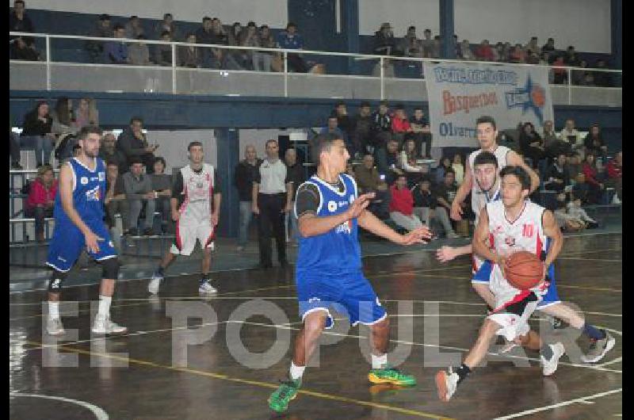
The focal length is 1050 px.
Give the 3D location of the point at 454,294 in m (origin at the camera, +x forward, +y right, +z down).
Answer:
(16.06, 2.09, 1.29)

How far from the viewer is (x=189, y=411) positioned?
28.7 ft

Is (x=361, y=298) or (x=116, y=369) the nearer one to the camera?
(x=361, y=298)

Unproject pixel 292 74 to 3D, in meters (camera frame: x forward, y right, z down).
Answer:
(26.16, -0.62, -3.35)

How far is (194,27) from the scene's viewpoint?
31547mm

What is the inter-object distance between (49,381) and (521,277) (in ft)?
15.1

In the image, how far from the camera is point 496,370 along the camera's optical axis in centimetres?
1016

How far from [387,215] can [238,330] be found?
11.7 meters

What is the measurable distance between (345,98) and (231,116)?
3.25 metres

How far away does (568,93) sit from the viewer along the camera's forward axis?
107 ft

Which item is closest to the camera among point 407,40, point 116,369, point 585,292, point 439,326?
point 116,369

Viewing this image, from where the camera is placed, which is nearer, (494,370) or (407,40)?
(494,370)

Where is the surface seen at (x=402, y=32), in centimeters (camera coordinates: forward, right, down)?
(3734, 304, -627)

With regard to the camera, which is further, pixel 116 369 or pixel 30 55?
pixel 30 55

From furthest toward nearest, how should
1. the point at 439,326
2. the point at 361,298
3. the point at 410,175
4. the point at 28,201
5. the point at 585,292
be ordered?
the point at 410,175 > the point at 28,201 > the point at 585,292 > the point at 439,326 > the point at 361,298

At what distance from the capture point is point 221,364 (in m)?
10.8

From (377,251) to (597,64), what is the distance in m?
18.9

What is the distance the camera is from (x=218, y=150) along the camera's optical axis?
2675 centimetres

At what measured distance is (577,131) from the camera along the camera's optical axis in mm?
31359

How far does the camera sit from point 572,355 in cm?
1088

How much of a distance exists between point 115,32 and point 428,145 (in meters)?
8.74

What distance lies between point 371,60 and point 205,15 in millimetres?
5173

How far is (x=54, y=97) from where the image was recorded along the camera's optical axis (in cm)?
2161
